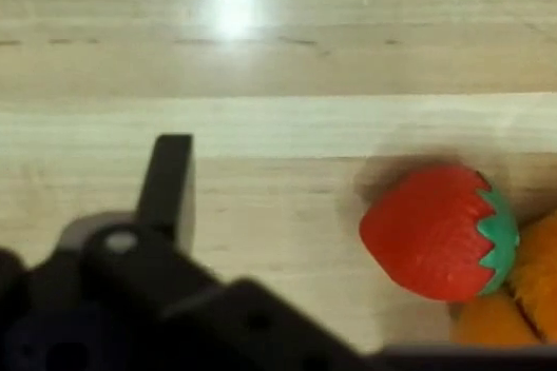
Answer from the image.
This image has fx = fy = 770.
Q1. the strawberry at (437, 234), width
Reply in plain English.
A1. About 47 millimetres, judging by the image.

